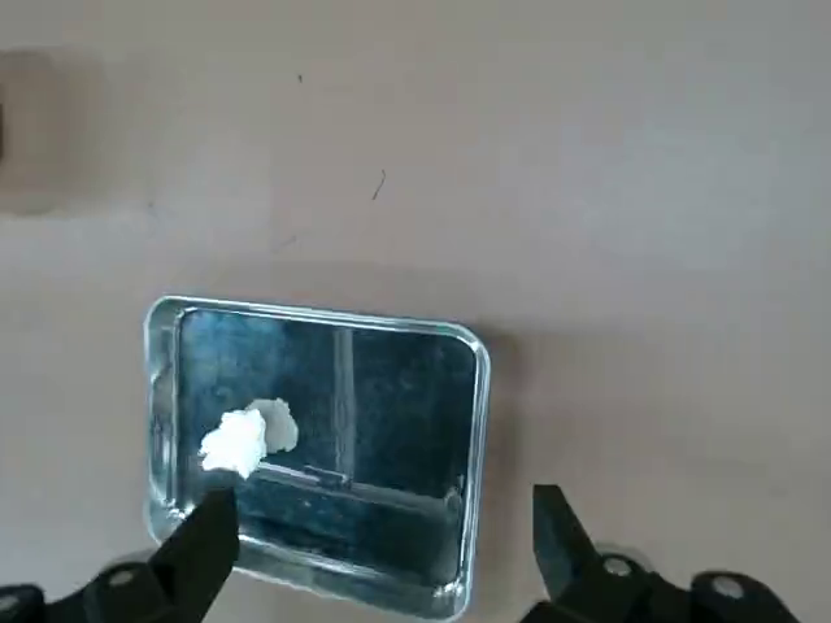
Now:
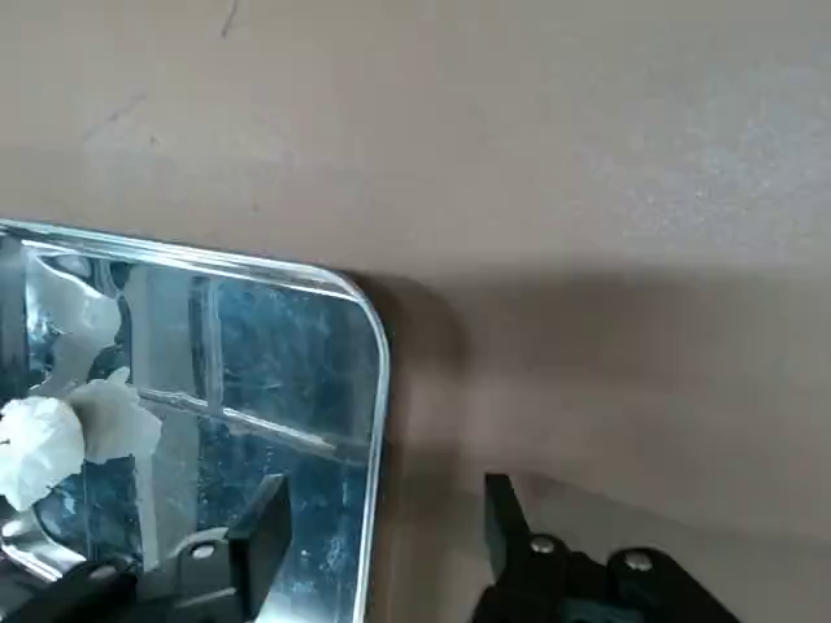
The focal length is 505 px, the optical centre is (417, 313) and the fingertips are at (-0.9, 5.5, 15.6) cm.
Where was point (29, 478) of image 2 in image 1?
[250, 459]
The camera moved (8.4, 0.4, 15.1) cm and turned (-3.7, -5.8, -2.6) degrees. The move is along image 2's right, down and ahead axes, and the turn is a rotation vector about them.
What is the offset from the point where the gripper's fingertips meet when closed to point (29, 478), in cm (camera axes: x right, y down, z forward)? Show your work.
Same point in image 1: (250, 459)
Lens distortion: small
With the camera's turn undone = (250, 459) rotated by (3.7, 5.8, 2.6) degrees = (302, 415)
Shift in x = 302 − 29 = 273 px
Pixels from centre = 302 − 417 = -115 px
Depth = (focal length × move right − pixels from centre × move ahead) ÷ shift = (505 × 8.4 − (-115) × 15.1) ÷ 273 = (4242 − (-1736.5)) ÷ 273 = 5978.5 ÷ 273 = 21.9 cm
Right of the camera ≈ -17.0 cm
Down from the camera ≈ 7.2 cm
Offset = (right, down, depth) − fingertips = (-17.0, 7.2, 21.9) − (-0.9, 5.5, 15.6) = (-16.1, 1.7, 6.3) cm
Is that point where the fingertips would close? no
